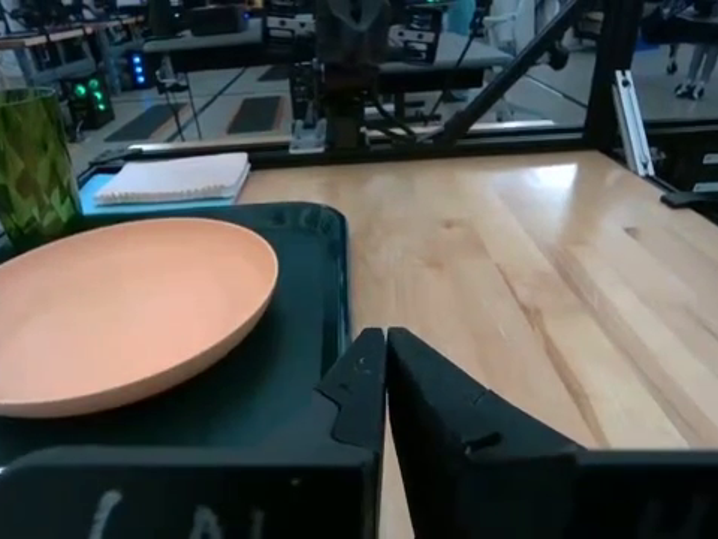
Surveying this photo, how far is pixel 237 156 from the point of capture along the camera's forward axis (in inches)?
26.97

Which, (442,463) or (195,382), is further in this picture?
(195,382)

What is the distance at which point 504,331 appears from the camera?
0.35 metres

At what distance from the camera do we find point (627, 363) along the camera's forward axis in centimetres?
31.8

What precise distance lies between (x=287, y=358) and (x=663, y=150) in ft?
2.09

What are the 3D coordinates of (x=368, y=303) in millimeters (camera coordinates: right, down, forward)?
(7, 27, 391)

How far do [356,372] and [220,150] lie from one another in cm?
71.7

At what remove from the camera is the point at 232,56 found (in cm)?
102.3

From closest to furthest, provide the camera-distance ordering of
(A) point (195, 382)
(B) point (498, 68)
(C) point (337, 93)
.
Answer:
(A) point (195, 382) → (C) point (337, 93) → (B) point (498, 68)

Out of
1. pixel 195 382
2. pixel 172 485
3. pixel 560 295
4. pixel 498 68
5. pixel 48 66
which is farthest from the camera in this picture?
pixel 48 66

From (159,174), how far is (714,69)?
499.6 cm

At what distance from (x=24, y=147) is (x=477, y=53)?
92.1 centimetres

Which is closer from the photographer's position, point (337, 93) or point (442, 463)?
point (442, 463)

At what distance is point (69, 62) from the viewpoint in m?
4.69

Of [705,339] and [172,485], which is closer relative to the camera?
[172,485]

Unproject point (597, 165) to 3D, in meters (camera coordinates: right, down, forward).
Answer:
(0.310, -0.135, 0.642)

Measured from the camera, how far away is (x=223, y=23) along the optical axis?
1.02 metres

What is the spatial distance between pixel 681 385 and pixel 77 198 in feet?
1.70

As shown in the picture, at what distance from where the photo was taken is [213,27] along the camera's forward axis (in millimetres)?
1025

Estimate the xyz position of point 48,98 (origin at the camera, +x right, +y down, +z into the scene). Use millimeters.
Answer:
(-270, -149, 409)

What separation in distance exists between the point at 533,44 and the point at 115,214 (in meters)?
0.56

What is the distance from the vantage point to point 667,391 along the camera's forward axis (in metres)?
0.29

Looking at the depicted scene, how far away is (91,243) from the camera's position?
0.44 meters
